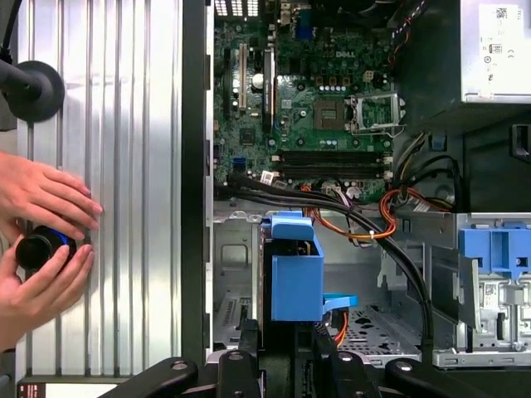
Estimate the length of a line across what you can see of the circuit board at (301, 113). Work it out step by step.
Actual size ≈ 19.7 cm
Edge pixels: (298, 183), (306, 39)
Size in the image = √((306 − 298)² + (183 − 39)²) = 144 px
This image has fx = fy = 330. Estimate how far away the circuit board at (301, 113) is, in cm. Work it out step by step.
Distance from the camera = focal length × actual size / size in the image = 330 × 19.7 / 144 = 45.1 cm
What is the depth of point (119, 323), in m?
0.454
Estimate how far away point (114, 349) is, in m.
0.453
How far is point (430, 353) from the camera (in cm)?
29.2
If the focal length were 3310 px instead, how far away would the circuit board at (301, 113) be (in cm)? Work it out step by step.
Distance from the camera = focal length × actual size / size in the image = 3310 × 19.7 / 144 = 452.8 cm
